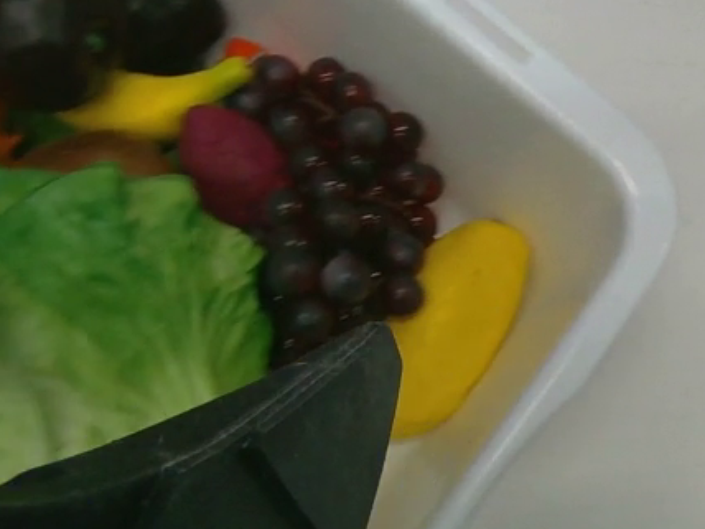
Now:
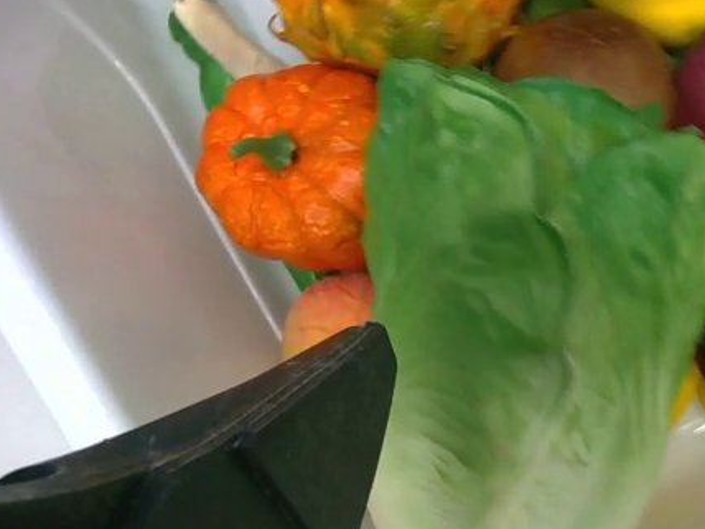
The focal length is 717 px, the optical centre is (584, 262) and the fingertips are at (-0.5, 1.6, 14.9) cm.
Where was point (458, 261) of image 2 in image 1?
out of view
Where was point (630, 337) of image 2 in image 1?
[128, 350]
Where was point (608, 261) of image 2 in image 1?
[59, 290]
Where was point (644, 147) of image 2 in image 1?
[59, 188]
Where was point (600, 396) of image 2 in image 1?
[122, 412]
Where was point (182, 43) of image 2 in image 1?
out of view
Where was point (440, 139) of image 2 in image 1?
out of view
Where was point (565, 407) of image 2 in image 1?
[72, 429]
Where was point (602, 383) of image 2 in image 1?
[117, 400]
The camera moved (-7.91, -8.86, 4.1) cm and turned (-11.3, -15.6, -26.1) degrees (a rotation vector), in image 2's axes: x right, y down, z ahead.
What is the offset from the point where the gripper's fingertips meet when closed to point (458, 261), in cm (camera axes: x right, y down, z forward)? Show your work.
In image 1: out of view, so can't triangulate
Depth ≈ 17.1 cm
Right of the camera = (x - centre x) · depth / focal length = (458 - 584) · 17.1 / 717 = -3.0 cm
Down from the camera = (y - centre y) · depth / focal length = (261 - 262) · 17.1 / 717 = 0.0 cm
Offset = (right, down, depth) - fingertips = (-3.0, 0.0, 17.1) - (-0.5, 1.6, 14.9) = (-2.5, -1.6, 2.2) cm
Between the fingers? no
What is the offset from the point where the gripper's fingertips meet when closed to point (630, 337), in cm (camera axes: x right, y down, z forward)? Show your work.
In image 1: (128, 350)
Lens distortion: small
Corrected for the turn = (128, 350) rotated by (11.3, 15.6, 26.1) degrees = (393, 62)
Parallax in y = 62 - 337 = -275 px
Pixels from centre = 62 - 262 = -200 px
Depth = (focal length · move down - pixels from centre · move ahead) / parallax = (717 · (-8.86) - (-200) · 4.1) / (-275) = (-6352.62 - (-820)) / (-275) = -5532.62 / (-275) = 20.1 cm
Right of the camera = (x - centre x) · depth / focal length = (630 - 584) · 20.1 / 717 = 1.3 cm
Down from the camera = (y - centre y) · depth / focal length = (337 - 262) · 20.1 / 717 = 2.1 cm
Offset = (right, down, depth) - fingertips = (1.3, 2.1, 20.1) - (-0.5, 1.6, 14.9) = (1.8, 0.5, 5.2) cm
Between the fingers? no
